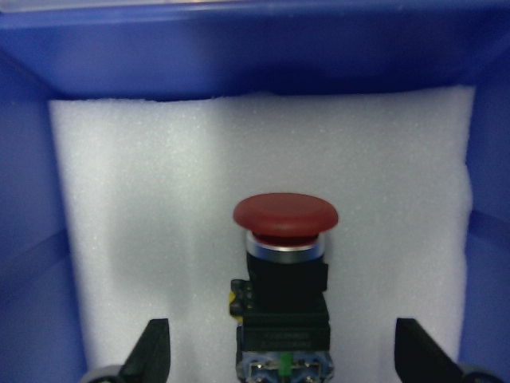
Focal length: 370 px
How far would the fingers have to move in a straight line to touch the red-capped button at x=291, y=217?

About 6.1cm from the red-capped button at x=291, y=217.

